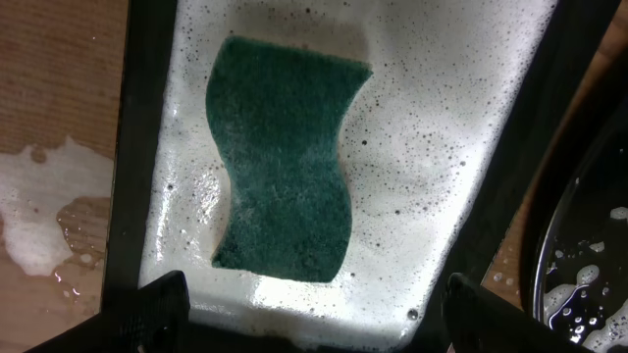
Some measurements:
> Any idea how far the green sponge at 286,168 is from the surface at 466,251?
4.9 inches
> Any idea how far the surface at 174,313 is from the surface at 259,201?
3.6 inches
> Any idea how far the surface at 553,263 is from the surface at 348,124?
6.7 inches
